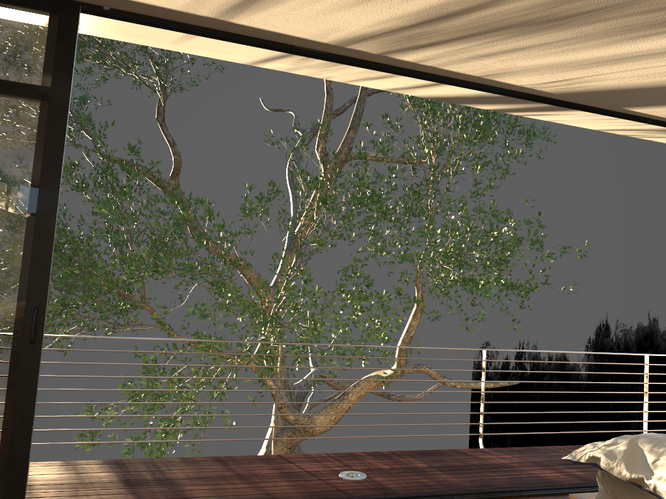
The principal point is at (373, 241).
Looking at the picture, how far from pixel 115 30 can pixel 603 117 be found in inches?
129

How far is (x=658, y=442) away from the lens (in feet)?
8.25

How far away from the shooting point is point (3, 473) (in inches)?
102

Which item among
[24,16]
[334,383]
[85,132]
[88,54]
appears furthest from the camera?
[334,383]

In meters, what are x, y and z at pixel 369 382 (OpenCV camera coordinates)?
(-0.08, 2.68, 10.89)

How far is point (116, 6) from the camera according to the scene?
2821 mm

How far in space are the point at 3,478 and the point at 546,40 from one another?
3145 mm

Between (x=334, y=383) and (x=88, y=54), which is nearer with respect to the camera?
(x=88, y=54)

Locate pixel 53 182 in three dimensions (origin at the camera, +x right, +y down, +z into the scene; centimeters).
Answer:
(-152, -28, 273)

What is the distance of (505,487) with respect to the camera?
3.58m

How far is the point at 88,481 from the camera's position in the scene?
323 centimetres

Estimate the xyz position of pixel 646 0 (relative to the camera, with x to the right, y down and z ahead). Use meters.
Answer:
(0.96, -0.85, 2.03)

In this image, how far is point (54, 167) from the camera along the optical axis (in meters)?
2.74

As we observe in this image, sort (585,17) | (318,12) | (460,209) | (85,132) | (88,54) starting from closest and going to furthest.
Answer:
(585,17)
(318,12)
(460,209)
(88,54)
(85,132)

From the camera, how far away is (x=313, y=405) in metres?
16.6

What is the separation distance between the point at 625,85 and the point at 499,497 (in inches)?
97.4

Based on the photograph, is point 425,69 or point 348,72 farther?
point 348,72

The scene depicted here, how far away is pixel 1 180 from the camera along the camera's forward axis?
8.75 ft

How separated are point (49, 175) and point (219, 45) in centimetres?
124

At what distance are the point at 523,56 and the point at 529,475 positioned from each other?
270cm

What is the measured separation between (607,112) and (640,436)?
2.21 metres

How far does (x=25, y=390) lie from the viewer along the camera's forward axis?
264 cm

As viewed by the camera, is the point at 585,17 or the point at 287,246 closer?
the point at 585,17
